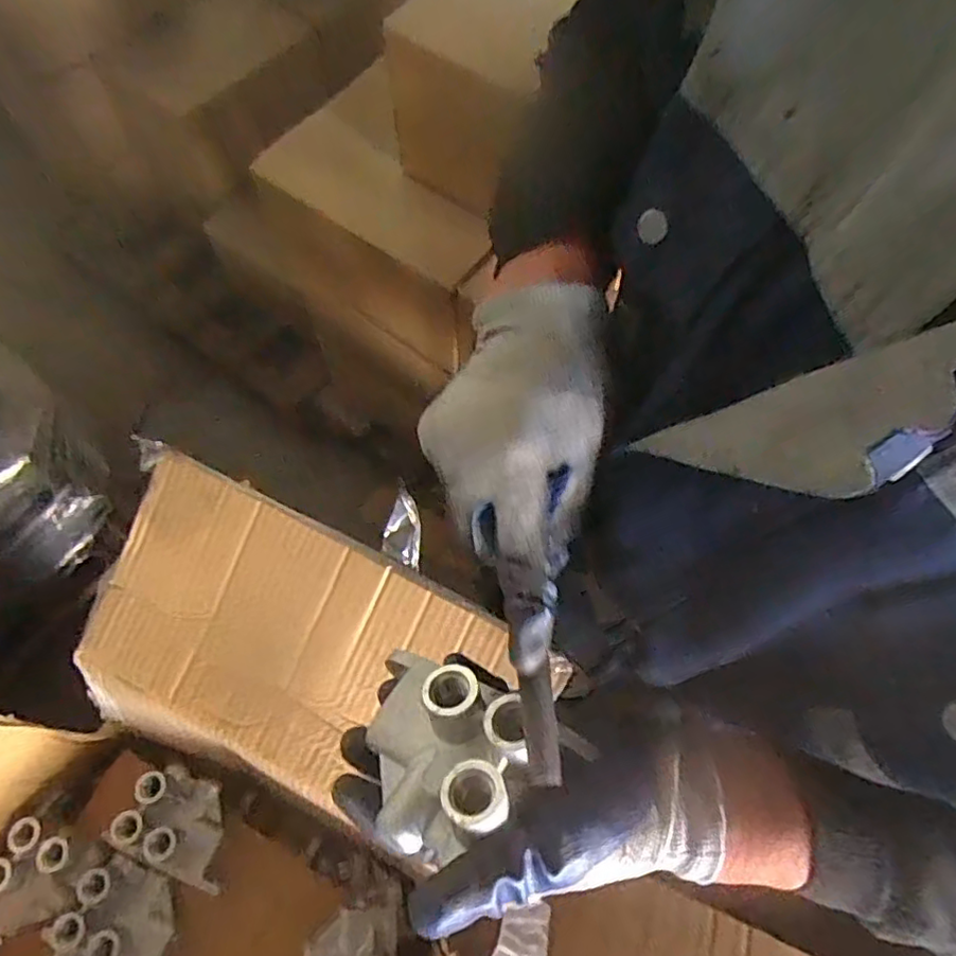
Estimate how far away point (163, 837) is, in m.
0.57
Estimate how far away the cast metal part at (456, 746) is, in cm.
30.8
